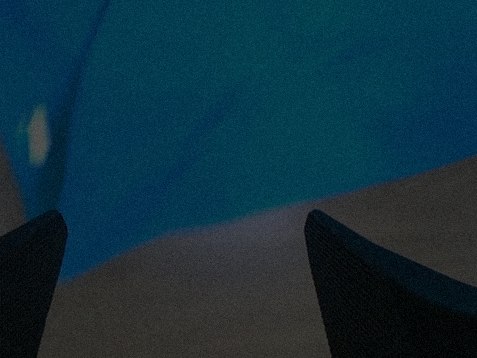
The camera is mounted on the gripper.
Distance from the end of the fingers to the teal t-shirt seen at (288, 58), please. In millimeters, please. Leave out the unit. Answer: 224
